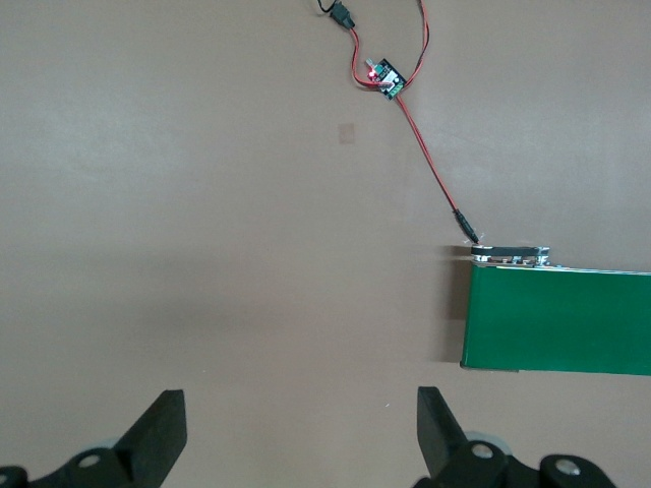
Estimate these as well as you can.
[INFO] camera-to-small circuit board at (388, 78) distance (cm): 56.3
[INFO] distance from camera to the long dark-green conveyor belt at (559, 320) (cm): 55.2
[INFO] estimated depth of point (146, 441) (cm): 11.7
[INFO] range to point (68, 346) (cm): 63.1
